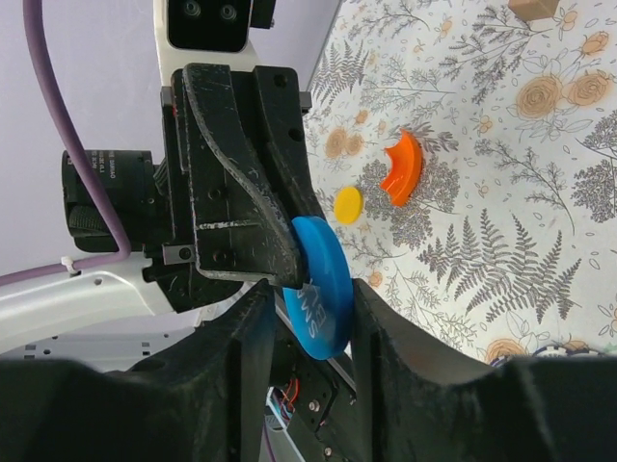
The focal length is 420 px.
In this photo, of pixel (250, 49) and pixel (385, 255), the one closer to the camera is pixel (250, 49).
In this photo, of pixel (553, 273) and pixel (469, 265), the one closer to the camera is pixel (553, 273).
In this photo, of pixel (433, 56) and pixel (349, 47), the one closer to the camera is pixel (433, 56).
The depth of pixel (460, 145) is 430 mm.
